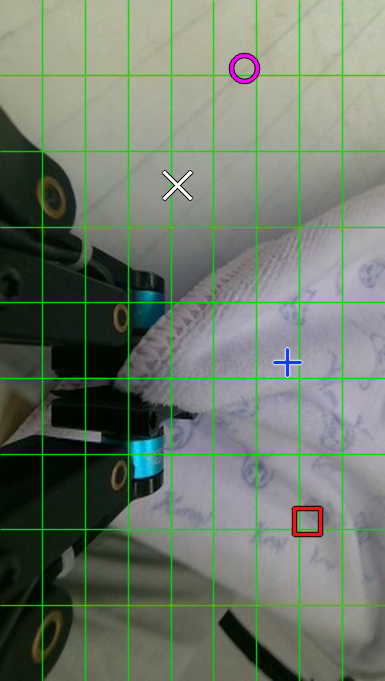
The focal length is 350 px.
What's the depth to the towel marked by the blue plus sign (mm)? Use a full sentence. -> The depth at the towel marked by the blue plus sign is 100 millimetres.
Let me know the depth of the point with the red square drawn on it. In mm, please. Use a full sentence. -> In camera coordinates, the point with the red square drawn on it has a depth of 152 millimetres.
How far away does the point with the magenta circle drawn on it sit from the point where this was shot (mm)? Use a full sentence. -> The z-distance from the camera to the point with the magenta circle drawn on it is 124 millimetres.
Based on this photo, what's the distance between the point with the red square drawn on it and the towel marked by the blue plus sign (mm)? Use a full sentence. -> The point with the red square drawn on it and the towel marked by the blue plus sign sit about 92 millimetres from each other.
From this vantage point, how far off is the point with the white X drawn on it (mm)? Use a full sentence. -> The point with the white X drawn on it lies at roughly 116 millimetres from the camera.
